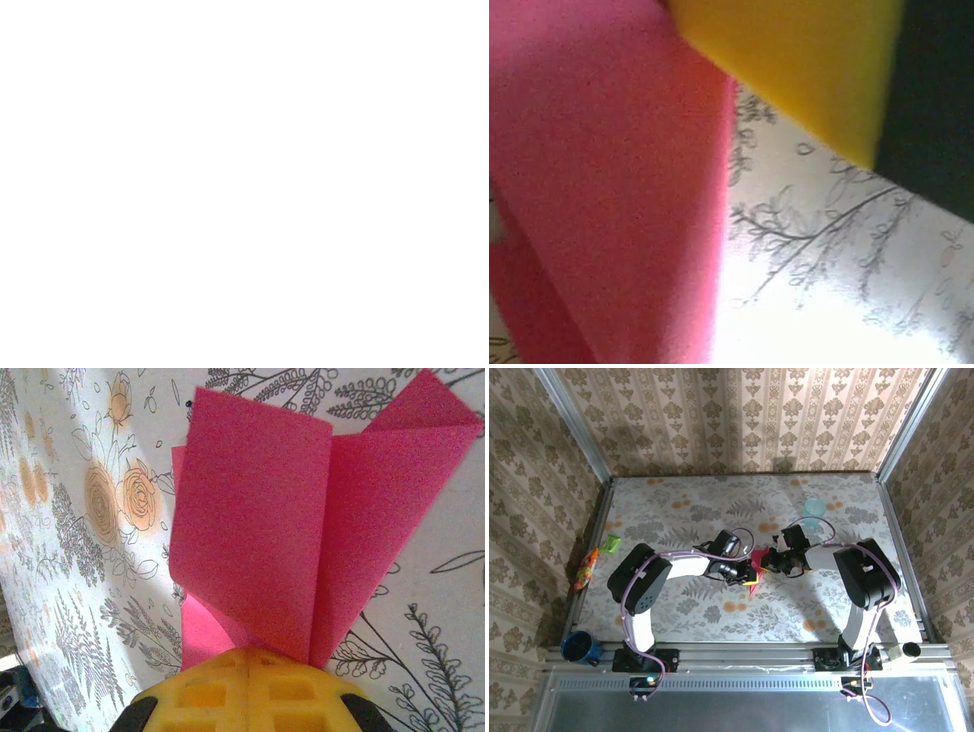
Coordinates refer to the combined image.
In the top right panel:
Prompt: How far is the point at column 967, row 176 from me, looking through this camera? A rough figure will do. Say it as you would aloud.
Response: seven centimetres

Prompt: How far is the point at column 608, row 120 from me, looking through this camera? A rough figure will do. Say it as you would aloud.
Response: eight centimetres

Prompt: How far is the point at column 856, row 305 from me, looking through this camera? A rough figure will do. Say it as you would aloud.
Response: fifteen centimetres

Prompt: How far is the point at column 812, row 154 from me, looking through this camera? A rough figure will do. Say it as you would aloud.
Response: twelve centimetres

Prompt: How far is the point at column 800, row 201 from me, looking through this camera? A rough figure will do. Say it as you would aloud.
Response: twelve centimetres

Prompt: How far is the point at column 697, row 286 from me, looking through this camera? A rough figure will do. Say it as you would aloud.
Response: ten centimetres

Prompt: i need the depth for the point at column 885, row 138
A rough figure will do. Say it as you would aloud.
Response: seven centimetres

